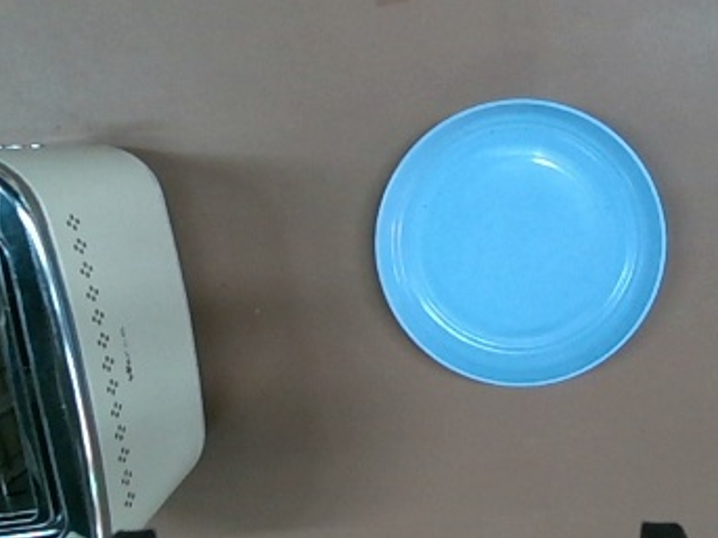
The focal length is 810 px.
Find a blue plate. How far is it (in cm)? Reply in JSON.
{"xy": [522, 216], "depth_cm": 56.6}
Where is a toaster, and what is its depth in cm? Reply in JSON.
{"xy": [24, 264], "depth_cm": 40.1}
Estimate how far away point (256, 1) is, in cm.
55.9
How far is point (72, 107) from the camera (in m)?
0.570
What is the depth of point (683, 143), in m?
0.567
